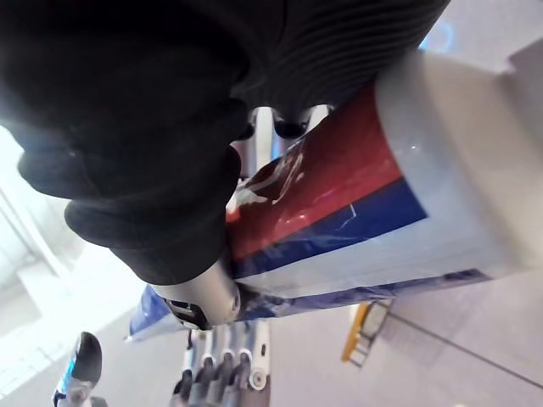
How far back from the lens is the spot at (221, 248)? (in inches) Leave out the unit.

3.5

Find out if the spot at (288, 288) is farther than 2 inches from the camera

yes

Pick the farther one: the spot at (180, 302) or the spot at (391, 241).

spot at (180, 302)

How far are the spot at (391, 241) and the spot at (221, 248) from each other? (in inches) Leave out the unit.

2.1

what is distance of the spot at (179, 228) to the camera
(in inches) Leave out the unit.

2.7

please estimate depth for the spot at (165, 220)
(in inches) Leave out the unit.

2.6

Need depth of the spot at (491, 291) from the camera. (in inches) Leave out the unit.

17.8

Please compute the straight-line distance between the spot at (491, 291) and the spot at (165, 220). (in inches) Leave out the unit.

23.3

